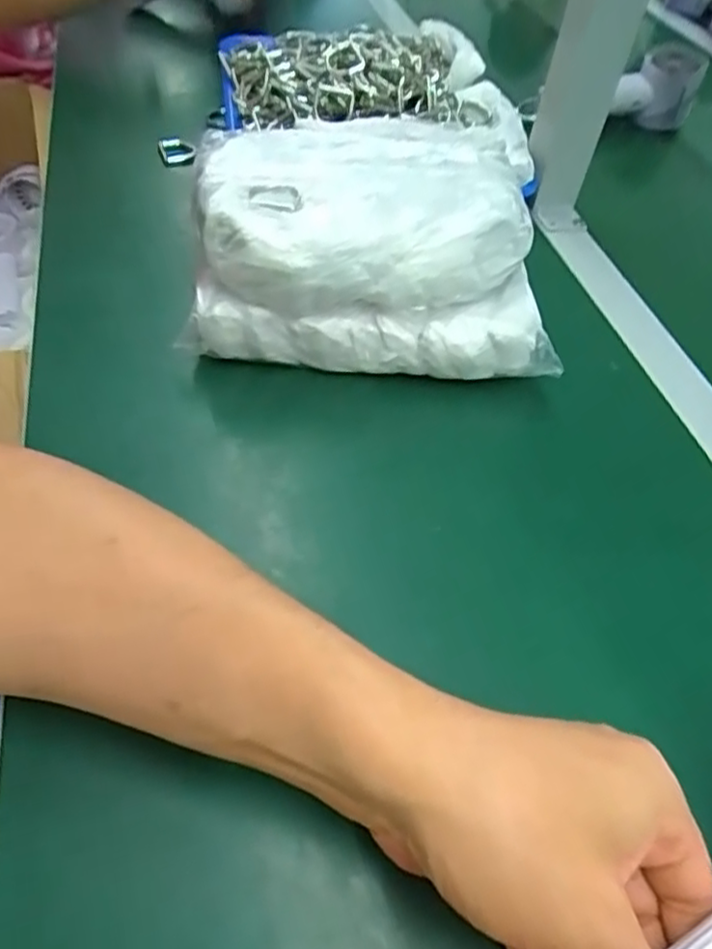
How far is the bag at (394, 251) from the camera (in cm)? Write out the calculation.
Edges: (182, 336), (547, 336)
Physical size ≈ 24.7 cm
Size in pixels = 547 − 182 = 365 px
Focal length ≈ 660 px
Depth = focal length × physical size ÷ size in pixels = 660 × 24.7 ÷ 365 = 44.7 cm
